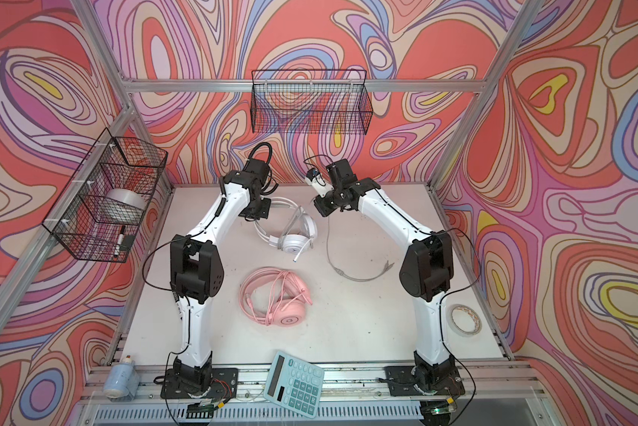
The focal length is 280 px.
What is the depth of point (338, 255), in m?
1.00
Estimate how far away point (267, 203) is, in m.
0.86
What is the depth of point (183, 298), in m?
0.58
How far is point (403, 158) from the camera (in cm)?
119.9
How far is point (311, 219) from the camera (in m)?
0.89
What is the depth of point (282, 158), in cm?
118.9
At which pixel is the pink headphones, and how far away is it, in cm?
(294, 297), 77.3 cm
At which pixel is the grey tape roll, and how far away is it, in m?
(119, 205), 0.714 m
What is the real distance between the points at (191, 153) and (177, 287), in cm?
73.1
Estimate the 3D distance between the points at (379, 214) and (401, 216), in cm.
4.9
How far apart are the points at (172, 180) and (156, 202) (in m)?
0.13
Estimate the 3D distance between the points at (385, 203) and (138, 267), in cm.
89.6
